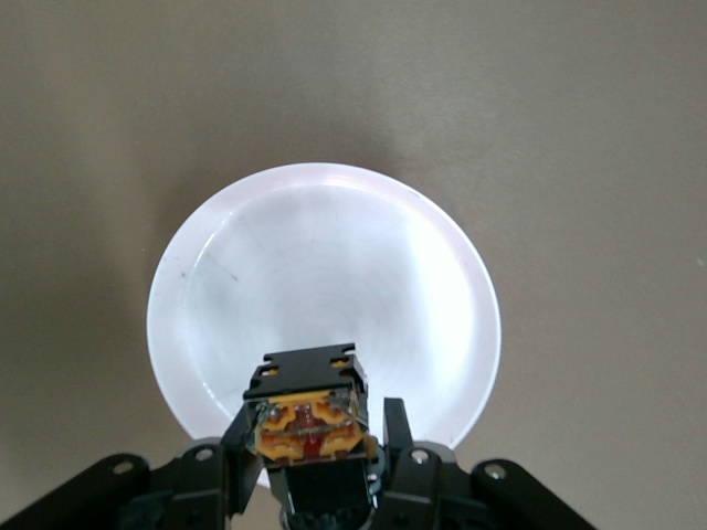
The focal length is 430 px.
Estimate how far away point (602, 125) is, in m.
0.210
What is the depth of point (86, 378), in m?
0.251
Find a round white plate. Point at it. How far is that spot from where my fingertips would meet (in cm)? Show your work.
Where the fingertips would meet: at (328, 422), depth ~ 16.4 cm
Round white plate: at (305, 254), depth ~ 22.1 cm
Forward = object depth - fingertip depth = 22.1 - 16.4 = 5.7 cm
Right of the fingertips ~ -1.5 cm
Down from the fingertips ~ -6.6 cm
Straight-line distance = sqrt(forward**2 + right**2 + down**2) = sqrt(5.7**2 + (-1.5)**2 + (-6.6)**2) = 8.8 cm
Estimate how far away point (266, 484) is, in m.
0.239
